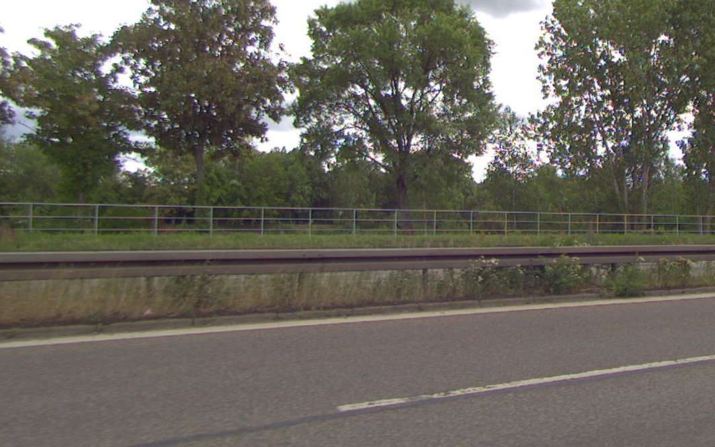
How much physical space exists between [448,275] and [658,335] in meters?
3.79

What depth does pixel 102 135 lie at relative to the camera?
30672 millimetres

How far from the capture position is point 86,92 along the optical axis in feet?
91.9

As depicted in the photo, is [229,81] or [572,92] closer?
[229,81]

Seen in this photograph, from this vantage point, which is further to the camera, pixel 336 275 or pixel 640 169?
pixel 640 169

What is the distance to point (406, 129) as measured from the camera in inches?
1458

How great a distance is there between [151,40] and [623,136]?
3272cm

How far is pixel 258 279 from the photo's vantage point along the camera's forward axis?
29.7ft

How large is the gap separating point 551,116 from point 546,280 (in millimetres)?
40569

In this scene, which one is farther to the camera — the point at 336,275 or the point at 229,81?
the point at 229,81

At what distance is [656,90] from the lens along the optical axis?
136 ft

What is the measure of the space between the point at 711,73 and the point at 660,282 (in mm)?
37046

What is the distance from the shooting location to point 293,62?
37.2 m

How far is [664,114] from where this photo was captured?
42068 millimetres

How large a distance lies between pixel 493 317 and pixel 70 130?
2668 centimetres

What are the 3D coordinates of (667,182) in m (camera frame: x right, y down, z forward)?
(24.25, -3.09, 49.24)

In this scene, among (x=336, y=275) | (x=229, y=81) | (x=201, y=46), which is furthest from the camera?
(x=201, y=46)

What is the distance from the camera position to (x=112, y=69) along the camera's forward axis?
33606 millimetres

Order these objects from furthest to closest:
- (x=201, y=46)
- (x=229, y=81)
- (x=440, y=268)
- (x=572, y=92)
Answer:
(x=572, y=92)
(x=201, y=46)
(x=229, y=81)
(x=440, y=268)

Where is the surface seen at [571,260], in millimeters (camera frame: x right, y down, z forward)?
(3659, 616, 10984)

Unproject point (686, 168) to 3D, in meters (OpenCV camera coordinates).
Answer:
(22.86, -3.65, 43.53)

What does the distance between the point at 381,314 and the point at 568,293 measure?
3.69 metres

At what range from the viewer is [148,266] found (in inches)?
339
